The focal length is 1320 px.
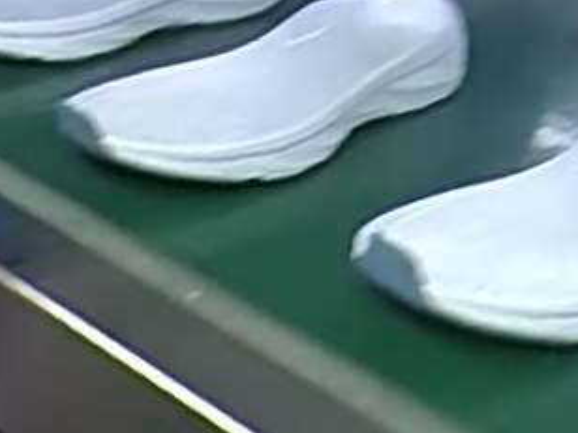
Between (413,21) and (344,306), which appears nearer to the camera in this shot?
(344,306)

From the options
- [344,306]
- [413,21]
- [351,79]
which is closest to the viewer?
[344,306]

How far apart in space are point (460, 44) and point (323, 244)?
0.176 metres

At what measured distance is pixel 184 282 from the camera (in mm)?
481

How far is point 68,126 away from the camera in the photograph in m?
0.533

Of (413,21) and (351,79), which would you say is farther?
(413,21)

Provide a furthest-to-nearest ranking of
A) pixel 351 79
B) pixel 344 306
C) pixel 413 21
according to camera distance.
pixel 413 21 → pixel 351 79 → pixel 344 306

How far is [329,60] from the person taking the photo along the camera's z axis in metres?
0.625

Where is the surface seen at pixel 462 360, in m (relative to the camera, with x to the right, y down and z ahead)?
(0.060, 0.050, 0.457)

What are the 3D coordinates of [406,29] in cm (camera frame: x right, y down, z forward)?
(5.6, -9.0, 64.4)

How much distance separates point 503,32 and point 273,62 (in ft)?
0.707

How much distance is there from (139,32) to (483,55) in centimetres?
21.4

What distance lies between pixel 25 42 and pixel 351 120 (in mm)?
170

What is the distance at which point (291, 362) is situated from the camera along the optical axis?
0.451 metres

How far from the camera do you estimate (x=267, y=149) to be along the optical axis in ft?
1.803

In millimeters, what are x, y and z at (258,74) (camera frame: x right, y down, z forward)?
(-14, -65, 610)

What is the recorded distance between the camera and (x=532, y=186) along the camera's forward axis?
530 mm

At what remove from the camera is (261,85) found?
0.606m

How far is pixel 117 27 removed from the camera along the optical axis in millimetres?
669

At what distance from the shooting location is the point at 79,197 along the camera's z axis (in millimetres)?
549

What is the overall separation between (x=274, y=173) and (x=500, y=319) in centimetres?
14.1

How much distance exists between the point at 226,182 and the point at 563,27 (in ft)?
1.022
